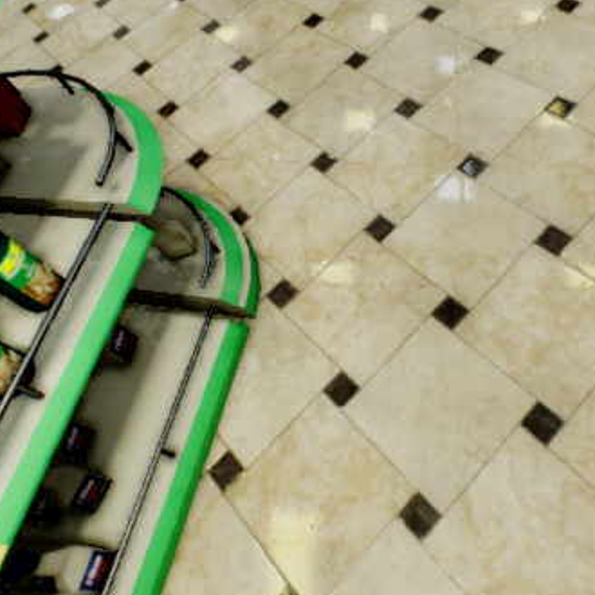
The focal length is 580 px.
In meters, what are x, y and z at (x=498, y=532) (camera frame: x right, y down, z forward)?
(0.55, 0.63, 1.62)

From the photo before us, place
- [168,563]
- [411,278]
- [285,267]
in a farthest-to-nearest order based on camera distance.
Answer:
[285,267]
[411,278]
[168,563]

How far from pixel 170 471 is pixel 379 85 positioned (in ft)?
5.83

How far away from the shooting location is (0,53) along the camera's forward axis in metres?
3.69

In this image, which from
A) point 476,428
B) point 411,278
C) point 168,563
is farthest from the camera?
point 411,278

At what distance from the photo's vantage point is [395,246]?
211 centimetres

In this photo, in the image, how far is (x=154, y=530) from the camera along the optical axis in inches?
70.9

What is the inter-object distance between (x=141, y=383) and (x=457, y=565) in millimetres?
1119

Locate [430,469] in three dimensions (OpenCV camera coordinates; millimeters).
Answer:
(398, 493, 1753)

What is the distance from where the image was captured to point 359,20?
108 inches

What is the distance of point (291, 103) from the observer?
2638 millimetres

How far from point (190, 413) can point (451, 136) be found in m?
1.44

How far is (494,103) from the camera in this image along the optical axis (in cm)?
225

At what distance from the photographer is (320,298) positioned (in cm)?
213

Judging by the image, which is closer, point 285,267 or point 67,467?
point 67,467

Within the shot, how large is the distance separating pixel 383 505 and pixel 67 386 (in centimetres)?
94

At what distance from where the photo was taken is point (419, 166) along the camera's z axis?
224 cm

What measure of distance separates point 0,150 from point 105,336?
857 millimetres

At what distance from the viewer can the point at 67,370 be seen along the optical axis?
1.40 metres

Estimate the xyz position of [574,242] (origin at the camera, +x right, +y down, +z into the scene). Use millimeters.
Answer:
(951, -192, 1889)

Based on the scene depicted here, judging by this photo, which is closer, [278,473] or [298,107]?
[278,473]

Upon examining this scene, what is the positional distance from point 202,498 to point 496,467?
35.9 inches
